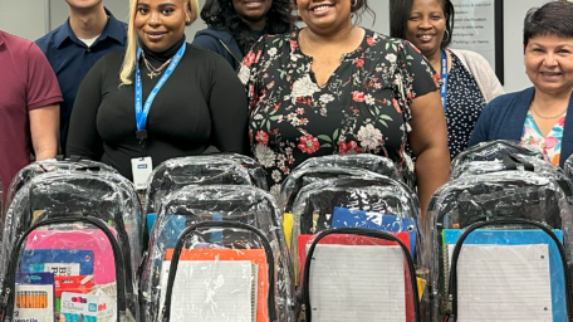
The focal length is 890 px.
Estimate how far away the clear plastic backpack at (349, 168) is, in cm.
183.0
